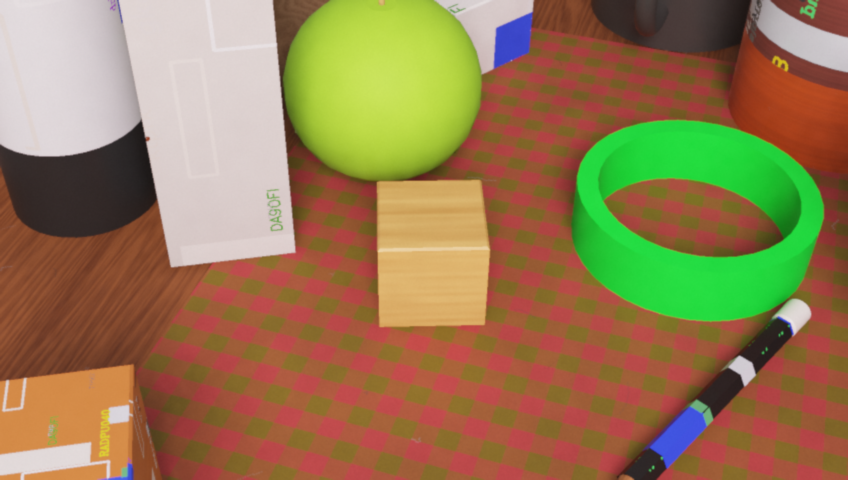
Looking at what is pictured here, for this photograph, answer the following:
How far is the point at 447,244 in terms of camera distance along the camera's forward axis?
1.196 feet

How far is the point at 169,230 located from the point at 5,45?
0.085 meters

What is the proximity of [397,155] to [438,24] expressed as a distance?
0.052 metres

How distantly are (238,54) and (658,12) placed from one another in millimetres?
237

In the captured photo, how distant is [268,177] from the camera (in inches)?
15.35

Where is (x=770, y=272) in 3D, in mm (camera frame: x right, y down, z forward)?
(122, 11, 381)

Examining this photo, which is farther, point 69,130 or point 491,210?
point 491,210

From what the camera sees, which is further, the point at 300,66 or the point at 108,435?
the point at 300,66

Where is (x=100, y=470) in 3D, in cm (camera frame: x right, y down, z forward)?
(-7.5, 5.3, 24.9)

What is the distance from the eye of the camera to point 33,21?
361 mm

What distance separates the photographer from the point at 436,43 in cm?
40.7

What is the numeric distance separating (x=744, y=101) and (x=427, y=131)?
15.4 centimetres

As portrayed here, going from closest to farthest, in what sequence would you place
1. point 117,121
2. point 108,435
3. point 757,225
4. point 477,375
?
point 108,435 → point 477,375 → point 117,121 → point 757,225

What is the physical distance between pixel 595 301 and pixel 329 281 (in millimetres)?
99

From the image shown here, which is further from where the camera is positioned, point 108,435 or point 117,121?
point 117,121

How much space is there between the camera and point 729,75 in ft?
1.687

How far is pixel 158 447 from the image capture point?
346mm

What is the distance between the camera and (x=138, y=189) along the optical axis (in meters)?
0.426

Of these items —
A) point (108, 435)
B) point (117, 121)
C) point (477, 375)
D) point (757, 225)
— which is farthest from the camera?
point (757, 225)

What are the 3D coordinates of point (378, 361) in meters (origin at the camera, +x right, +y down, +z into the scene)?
(-0.016, 0.042, 0.375)

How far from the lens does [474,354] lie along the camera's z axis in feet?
1.240

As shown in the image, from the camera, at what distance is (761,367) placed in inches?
14.49
